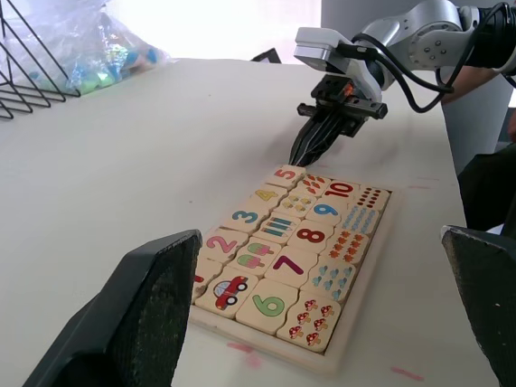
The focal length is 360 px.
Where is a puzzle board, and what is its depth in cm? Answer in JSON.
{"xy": [286, 264], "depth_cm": 24.4}
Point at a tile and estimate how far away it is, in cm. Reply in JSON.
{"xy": [264, 311], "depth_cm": 21.0}
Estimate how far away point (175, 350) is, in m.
0.08
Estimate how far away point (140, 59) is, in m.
0.71
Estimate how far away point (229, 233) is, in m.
0.27
